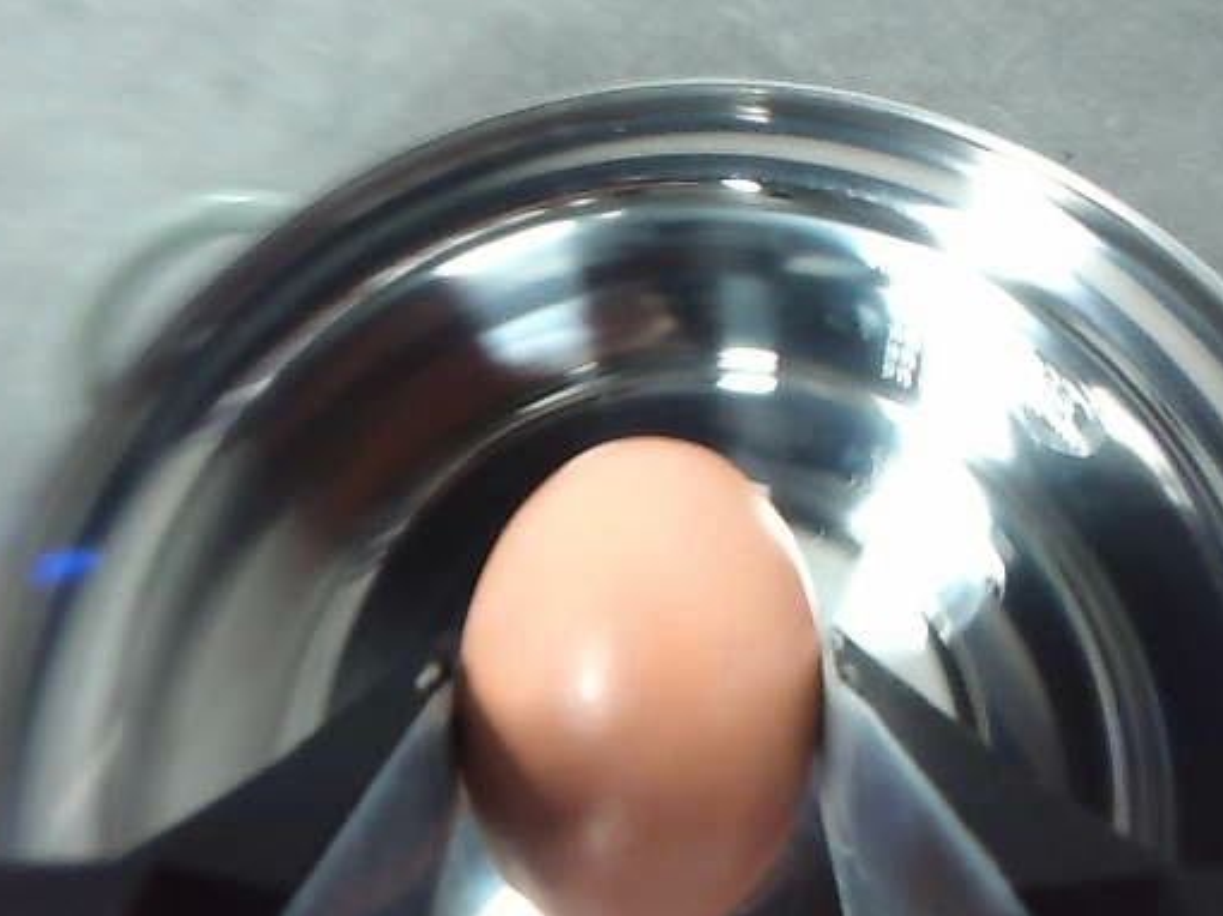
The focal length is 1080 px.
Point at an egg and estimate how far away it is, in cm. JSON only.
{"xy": [636, 687], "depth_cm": 10.5}
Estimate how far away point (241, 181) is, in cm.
39.8
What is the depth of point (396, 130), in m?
0.398
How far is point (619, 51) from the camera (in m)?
0.401
